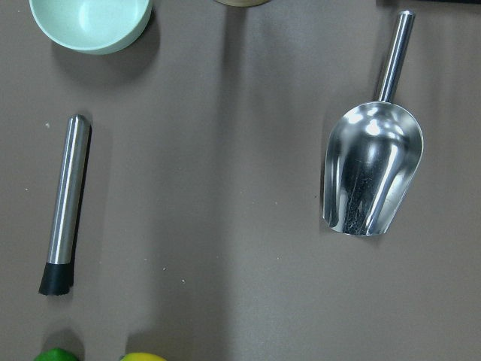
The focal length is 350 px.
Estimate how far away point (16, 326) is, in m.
0.413
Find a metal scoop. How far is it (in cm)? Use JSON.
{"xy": [374, 146], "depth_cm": 36.9}
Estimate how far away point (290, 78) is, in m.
0.407
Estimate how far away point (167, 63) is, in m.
0.417
